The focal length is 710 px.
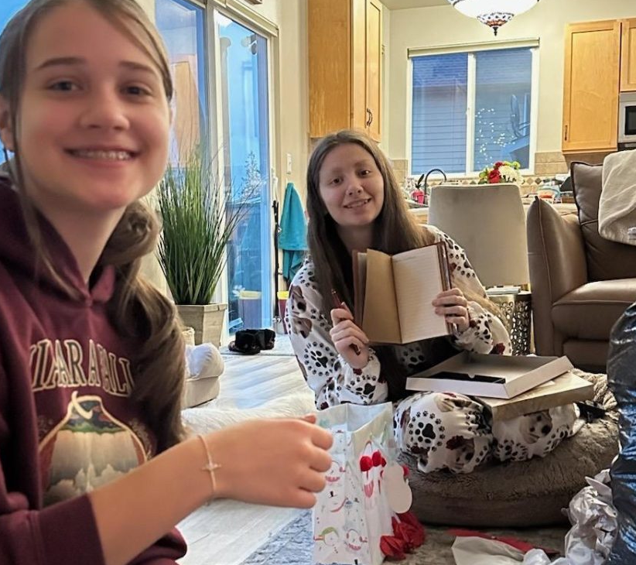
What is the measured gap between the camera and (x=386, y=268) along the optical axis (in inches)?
62.5

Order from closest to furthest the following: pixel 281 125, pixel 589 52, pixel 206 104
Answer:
1. pixel 206 104
2. pixel 281 125
3. pixel 589 52

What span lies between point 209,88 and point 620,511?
3397mm

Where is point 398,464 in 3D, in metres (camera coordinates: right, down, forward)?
(0.17, 0.38, 1.48)

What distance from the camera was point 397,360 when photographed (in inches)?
70.2

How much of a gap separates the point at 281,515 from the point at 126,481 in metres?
1.22

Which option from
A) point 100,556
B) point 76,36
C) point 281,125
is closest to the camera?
point 100,556

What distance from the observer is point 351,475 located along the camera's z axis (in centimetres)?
133

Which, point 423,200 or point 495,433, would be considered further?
point 423,200

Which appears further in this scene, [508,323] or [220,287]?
[220,287]

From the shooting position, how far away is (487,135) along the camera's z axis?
626 centimetres

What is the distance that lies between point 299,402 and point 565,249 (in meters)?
1.21

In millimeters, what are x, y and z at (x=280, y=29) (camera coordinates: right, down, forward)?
(-250, -1681, 4744)

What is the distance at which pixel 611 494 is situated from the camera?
1.34 m

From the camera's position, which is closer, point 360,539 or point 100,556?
point 100,556

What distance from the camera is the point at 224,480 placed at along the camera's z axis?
0.58m

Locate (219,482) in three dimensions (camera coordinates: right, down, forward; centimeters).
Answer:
(-8, 16, 58)

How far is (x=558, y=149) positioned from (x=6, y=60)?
586cm

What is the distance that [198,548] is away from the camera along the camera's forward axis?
153 cm

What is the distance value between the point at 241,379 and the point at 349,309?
5.09 feet

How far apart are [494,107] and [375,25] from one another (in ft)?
4.53

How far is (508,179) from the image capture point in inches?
132

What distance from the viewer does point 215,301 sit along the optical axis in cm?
400
